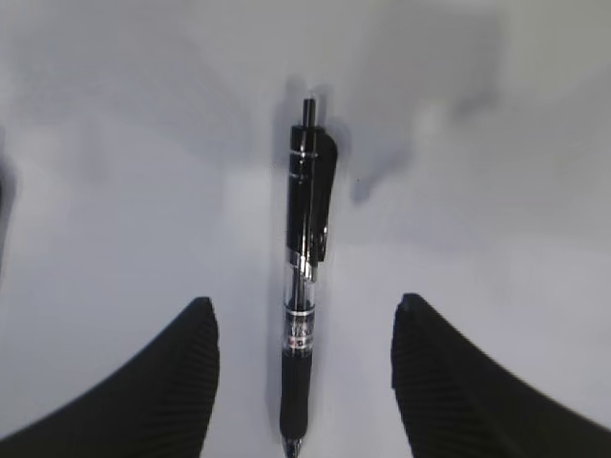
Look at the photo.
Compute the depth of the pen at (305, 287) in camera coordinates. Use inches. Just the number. 6.6
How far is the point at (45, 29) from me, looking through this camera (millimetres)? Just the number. 144
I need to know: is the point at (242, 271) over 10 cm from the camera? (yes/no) yes
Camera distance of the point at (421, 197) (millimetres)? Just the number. 168
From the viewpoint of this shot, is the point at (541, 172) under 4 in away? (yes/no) no
